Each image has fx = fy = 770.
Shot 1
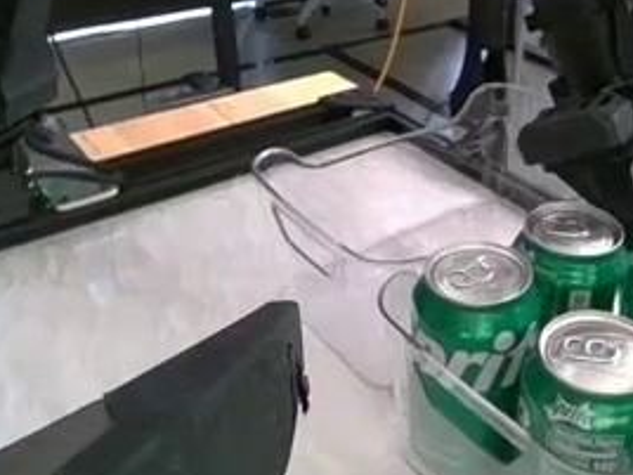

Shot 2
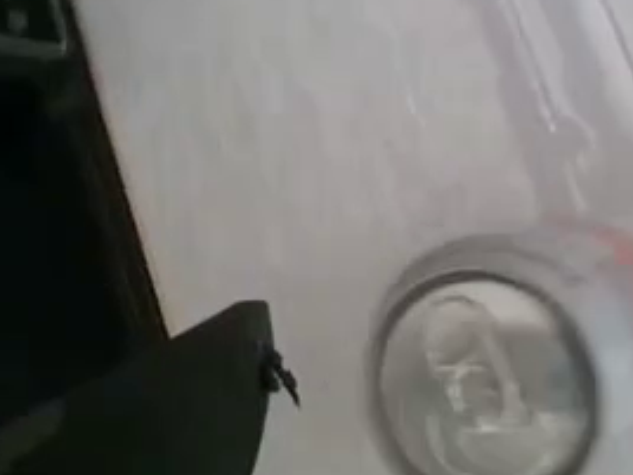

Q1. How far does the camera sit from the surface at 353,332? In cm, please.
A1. 32.9 cm

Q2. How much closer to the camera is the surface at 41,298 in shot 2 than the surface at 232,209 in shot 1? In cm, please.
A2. 28.7 cm

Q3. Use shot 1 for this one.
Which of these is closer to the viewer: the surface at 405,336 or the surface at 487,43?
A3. The surface at 405,336

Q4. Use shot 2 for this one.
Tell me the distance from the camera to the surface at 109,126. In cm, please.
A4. 38.2 cm

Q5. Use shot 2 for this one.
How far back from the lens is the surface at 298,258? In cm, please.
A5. 33.8 cm

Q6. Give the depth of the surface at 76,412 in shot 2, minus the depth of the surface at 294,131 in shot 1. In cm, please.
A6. -73.9 cm

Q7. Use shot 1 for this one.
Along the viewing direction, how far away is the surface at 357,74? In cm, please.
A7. 312.4 cm

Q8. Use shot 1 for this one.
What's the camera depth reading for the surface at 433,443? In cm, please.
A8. 41.6 cm

